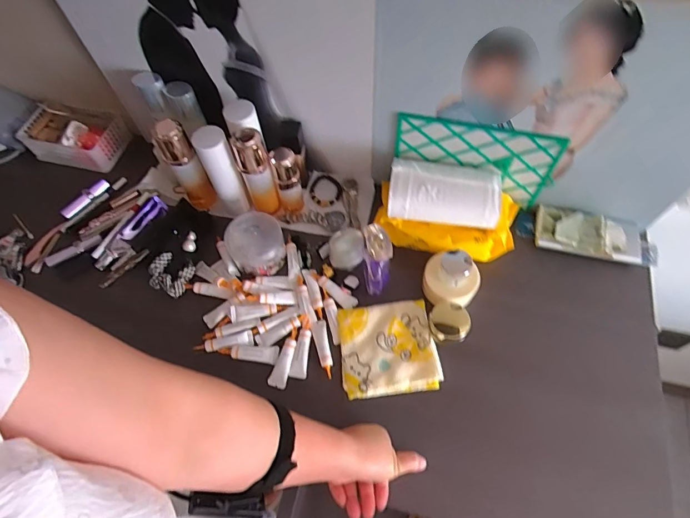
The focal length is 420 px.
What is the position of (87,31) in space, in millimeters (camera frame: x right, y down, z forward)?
(-416, -368, 677)

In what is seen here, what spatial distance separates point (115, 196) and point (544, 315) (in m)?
0.75

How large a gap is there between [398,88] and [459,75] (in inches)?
3.06

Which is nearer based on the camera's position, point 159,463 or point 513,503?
point 159,463

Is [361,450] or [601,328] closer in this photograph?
[361,450]

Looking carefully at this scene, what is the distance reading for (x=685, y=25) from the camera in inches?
15.73

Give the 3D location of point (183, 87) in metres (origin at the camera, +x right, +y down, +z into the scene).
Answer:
(-0.247, -0.261, 0.638)

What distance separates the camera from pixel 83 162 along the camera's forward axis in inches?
30.24

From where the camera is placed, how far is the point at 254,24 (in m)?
0.61

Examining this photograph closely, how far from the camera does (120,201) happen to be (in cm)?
73.4

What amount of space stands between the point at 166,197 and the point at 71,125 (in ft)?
0.70

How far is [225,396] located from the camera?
0.34m

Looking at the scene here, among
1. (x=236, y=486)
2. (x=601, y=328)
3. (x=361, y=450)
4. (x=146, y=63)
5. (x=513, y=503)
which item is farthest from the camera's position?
(x=146, y=63)

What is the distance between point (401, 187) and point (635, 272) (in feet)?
1.22

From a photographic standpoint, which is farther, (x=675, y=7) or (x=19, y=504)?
(x=675, y=7)

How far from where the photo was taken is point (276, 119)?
2.152 ft

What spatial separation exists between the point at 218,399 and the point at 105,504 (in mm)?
113

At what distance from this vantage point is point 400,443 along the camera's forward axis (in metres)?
0.55

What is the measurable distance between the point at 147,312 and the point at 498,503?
54.3cm

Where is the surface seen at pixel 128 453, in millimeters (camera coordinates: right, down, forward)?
(-140, 126, 272)

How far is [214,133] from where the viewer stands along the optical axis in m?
0.59

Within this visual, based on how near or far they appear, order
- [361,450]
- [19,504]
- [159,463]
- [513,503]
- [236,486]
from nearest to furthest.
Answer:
[19,504], [159,463], [236,486], [361,450], [513,503]

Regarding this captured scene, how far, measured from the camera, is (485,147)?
58.9 centimetres
